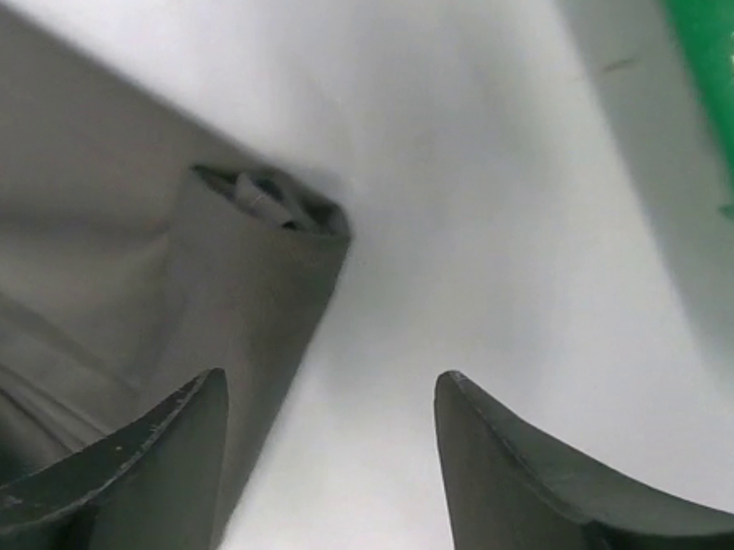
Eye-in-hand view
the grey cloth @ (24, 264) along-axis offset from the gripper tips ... 0.08 m
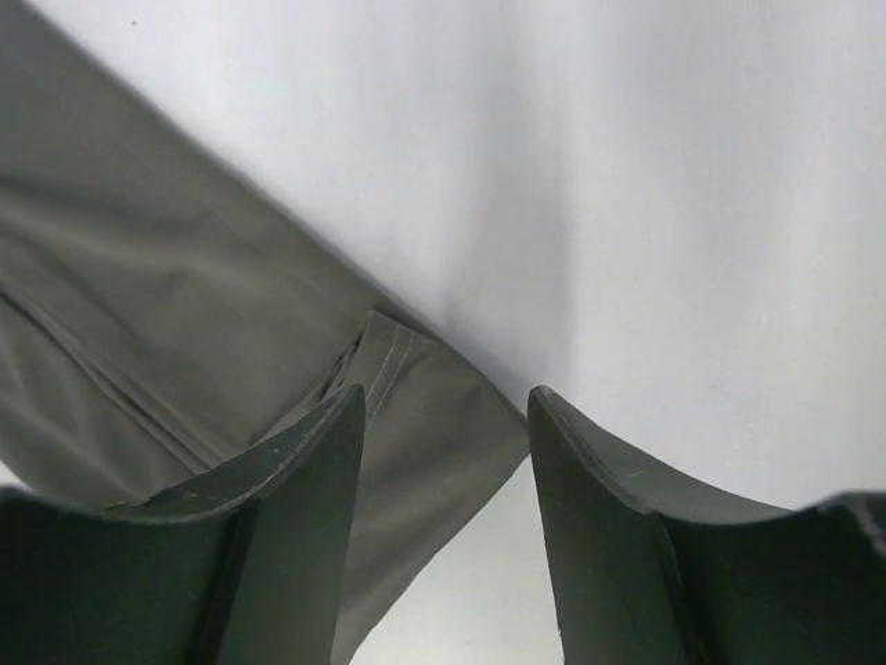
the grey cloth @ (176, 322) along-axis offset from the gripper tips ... 0.09 m
